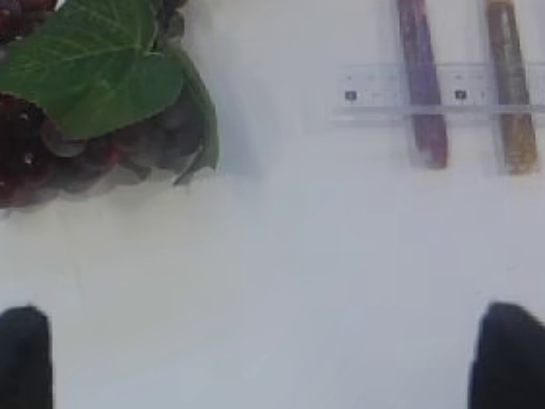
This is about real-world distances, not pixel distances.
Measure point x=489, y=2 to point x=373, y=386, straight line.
0.211 metres
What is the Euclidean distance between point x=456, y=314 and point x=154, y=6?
0.188 metres
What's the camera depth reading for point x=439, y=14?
0.480 metres
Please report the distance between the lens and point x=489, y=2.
0.475 metres
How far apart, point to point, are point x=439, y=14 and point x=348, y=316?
0.177 metres
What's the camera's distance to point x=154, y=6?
0.427 metres
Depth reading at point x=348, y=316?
0.386 metres
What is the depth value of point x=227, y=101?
0.448 metres
